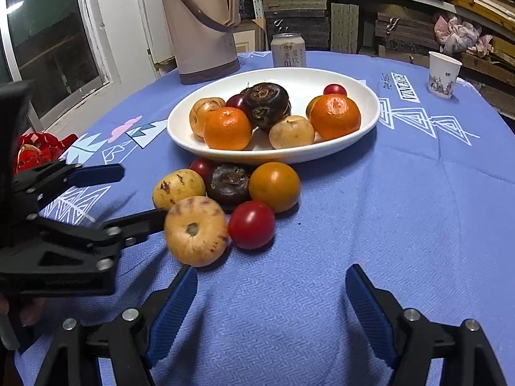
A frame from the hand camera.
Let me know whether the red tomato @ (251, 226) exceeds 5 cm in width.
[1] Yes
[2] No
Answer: 2
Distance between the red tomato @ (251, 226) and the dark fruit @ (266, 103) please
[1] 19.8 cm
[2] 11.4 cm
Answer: 2
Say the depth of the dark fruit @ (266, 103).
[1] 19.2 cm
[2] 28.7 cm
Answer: 1
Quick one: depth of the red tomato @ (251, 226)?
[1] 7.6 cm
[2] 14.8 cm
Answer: 2
